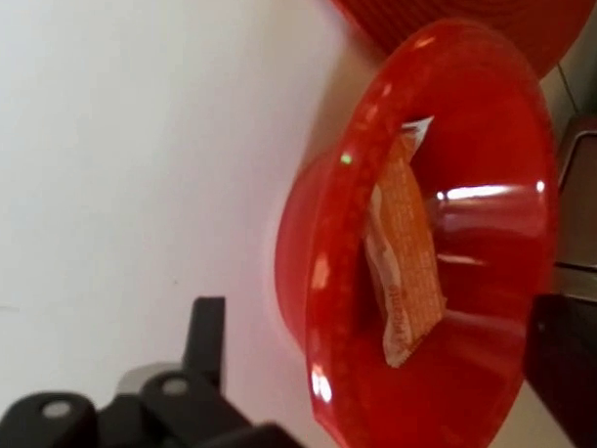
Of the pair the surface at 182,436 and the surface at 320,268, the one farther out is the surface at 320,268.
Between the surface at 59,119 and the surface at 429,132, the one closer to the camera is the surface at 59,119.
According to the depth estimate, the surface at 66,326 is 7 inches from the camera.
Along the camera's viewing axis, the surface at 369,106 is 7 inches out.
